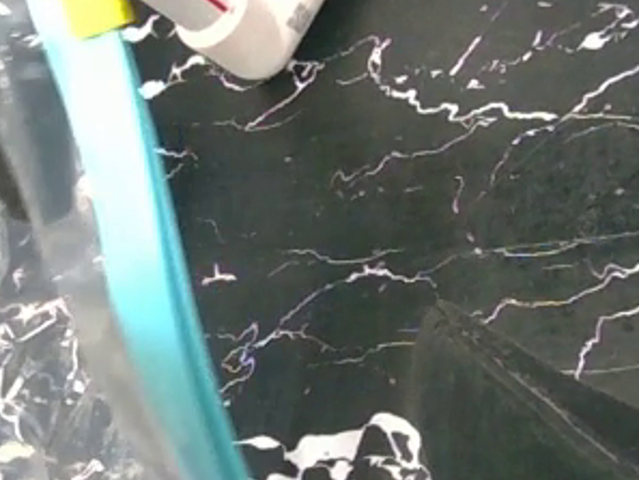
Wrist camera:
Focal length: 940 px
- distance the point at 556,231 and the point at 295,283
Give it in cm.
= 9.8
- Need to know if the point at 556,231 is further from the camera than the point at 192,263. True or false?
= False
- Compute the depth of the point at 345,190 in camera coordinates. Give it in cm.
= 35.8
